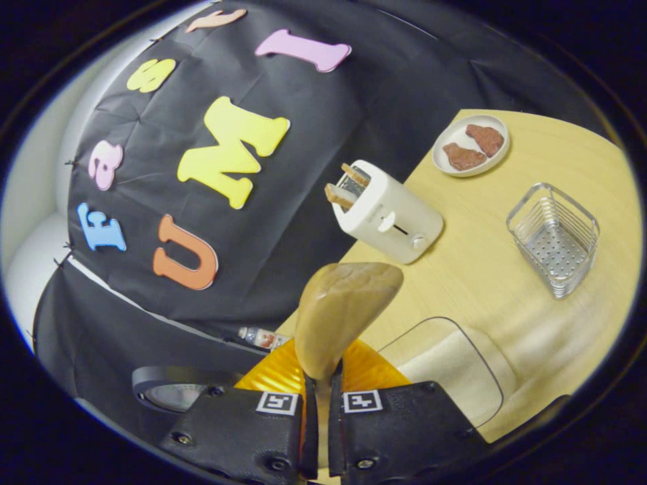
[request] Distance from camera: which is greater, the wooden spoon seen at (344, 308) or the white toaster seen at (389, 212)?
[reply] the white toaster
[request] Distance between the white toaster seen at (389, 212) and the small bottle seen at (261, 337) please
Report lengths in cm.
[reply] roughly 48.3 centimeters
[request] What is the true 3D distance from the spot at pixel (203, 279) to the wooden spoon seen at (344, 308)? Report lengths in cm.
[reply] roughly 83.1 centimeters
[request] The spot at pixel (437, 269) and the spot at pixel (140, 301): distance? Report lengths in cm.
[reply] roughly 108.3 centimeters
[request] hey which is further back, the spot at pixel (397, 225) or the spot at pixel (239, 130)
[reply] the spot at pixel (239, 130)
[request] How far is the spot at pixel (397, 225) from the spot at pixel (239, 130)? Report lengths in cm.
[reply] roughly 55.7 centimeters
